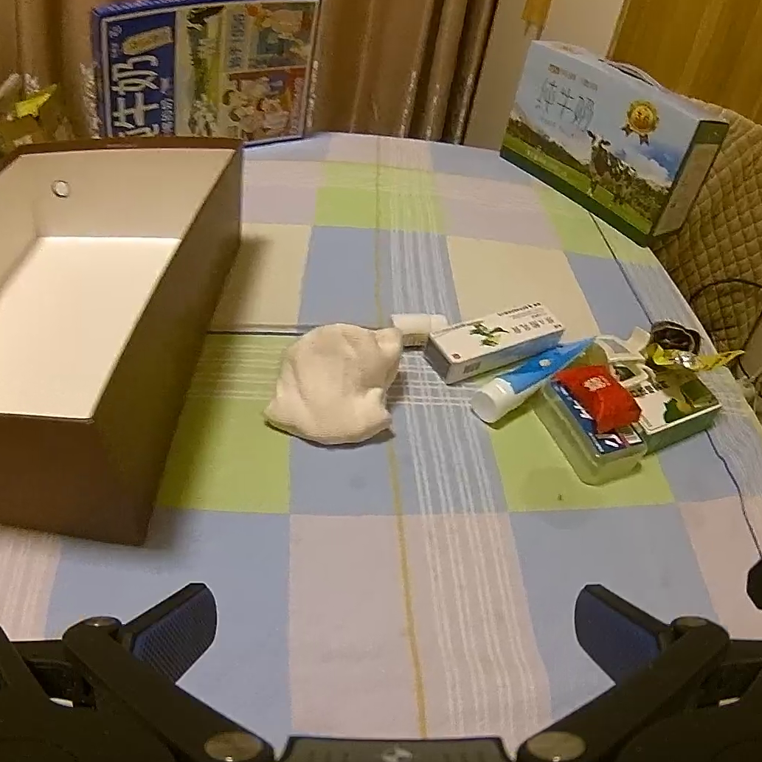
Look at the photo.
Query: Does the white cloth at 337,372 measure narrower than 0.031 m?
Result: no
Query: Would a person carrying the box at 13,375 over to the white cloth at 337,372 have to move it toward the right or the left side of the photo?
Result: right
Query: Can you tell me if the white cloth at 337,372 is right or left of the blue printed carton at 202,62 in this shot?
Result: right
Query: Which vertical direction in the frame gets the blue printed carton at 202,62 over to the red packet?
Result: down
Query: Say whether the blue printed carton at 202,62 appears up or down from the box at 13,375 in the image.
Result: up
